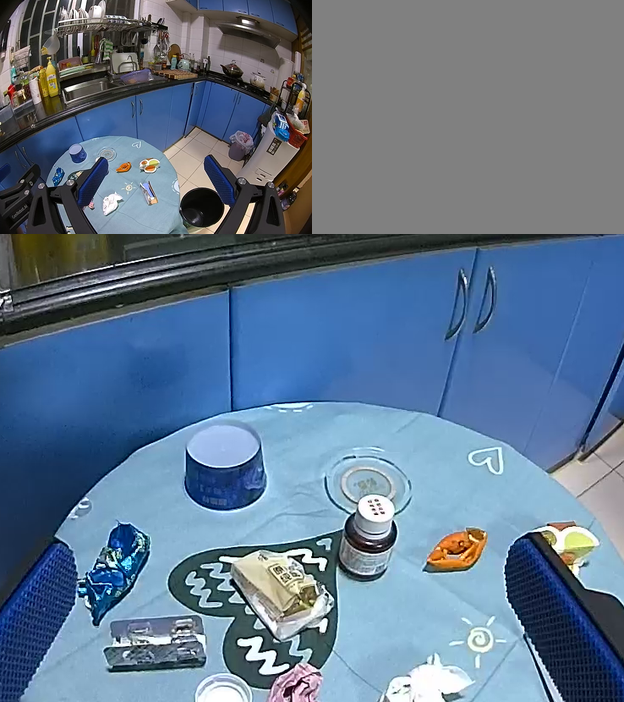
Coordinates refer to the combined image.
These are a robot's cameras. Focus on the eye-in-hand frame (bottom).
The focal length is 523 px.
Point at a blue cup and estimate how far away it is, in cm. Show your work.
Location: (225, 467)
Edge pixels: (225, 423), (225, 511)
Size in the image = 511 − 423 = 88 px
Physical size ≈ 8.2 cm
Distance = focal length × physical size / size in the image = 523 × 8.2 / 88 = 48.7 cm
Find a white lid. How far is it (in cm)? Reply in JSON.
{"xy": [222, 701], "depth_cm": 32.7}
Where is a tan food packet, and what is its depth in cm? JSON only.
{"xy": [284, 591], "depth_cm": 37.9}
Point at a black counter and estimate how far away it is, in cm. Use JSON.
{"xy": [123, 280], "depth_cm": 45.6}
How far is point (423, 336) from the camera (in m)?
0.714
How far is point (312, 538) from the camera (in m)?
0.457
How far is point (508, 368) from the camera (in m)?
0.892
